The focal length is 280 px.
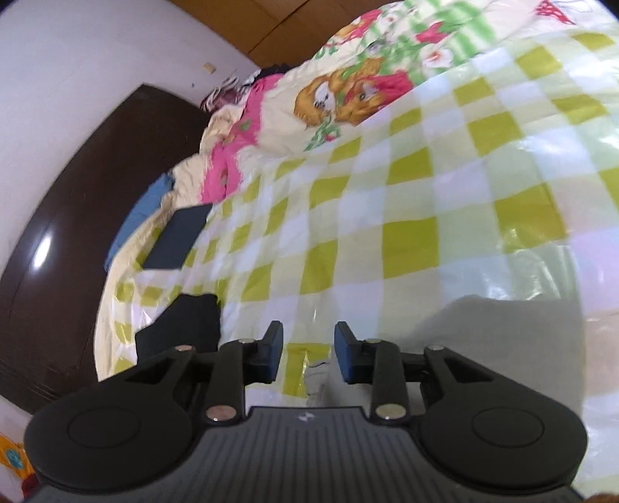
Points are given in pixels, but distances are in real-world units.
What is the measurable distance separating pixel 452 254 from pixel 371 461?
0.198 meters

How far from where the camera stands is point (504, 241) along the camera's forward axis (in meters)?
0.177

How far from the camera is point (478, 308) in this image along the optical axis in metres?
0.126

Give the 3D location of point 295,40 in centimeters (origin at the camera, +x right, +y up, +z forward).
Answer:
(-6.9, 159.3, 164.8)

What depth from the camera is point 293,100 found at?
66.8 centimetres

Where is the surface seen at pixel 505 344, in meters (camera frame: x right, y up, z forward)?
(0.096, -0.041, 0.110)

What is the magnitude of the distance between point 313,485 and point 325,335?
0.230 meters

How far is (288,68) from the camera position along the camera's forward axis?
1357 millimetres

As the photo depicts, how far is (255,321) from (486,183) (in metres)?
0.299

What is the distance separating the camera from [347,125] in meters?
0.474

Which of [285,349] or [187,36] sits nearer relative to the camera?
[285,349]

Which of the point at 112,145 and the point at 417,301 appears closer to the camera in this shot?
the point at 417,301

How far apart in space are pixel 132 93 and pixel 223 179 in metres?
0.922

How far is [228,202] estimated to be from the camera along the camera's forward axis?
0.638m

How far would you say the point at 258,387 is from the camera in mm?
296

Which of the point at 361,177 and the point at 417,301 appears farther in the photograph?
the point at 361,177

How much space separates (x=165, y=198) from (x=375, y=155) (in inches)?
27.76

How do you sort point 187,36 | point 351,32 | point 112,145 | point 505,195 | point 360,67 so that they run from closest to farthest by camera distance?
point 505,195
point 360,67
point 351,32
point 112,145
point 187,36

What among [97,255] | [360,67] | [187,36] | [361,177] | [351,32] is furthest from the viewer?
[187,36]

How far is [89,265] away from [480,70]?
1129 mm

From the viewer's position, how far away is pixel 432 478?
35mm

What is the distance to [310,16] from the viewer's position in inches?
57.15

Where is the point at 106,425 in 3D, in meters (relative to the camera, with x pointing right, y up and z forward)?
(-0.042, -0.035, 0.042)
